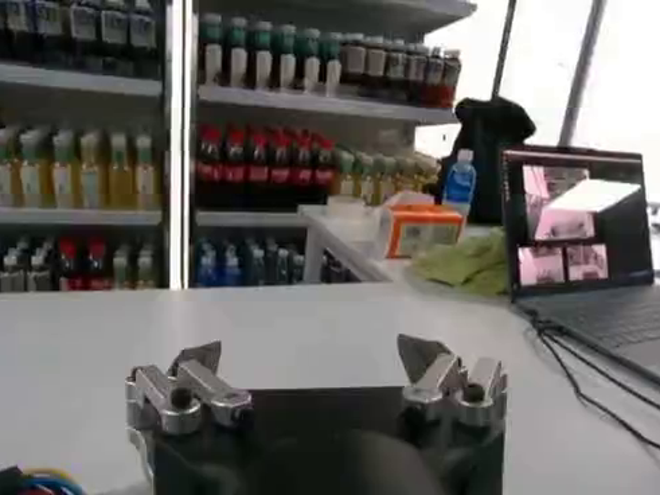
### is point (492, 55) further away than 1 m from cam
1. No
2. Yes
2.

### Can you tell if the laptop at (600, 254) is more than 1 m away from the camera?
1. Yes
2. No
2.

### If you measured straight from point (441, 115) to the laptop at (600, 254) with a ruler, what would you get?
1. 2.09 m
2. 3.26 m
3. 1.34 m
4. 0.86 m
4.

### is point (573, 472) closer than 0.3 m to the camera
1. No
2. Yes
1.

### hey which is further back, point (441, 115) or point (217, 144)
1. point (217, 144)
2. point (441, 115)
2.

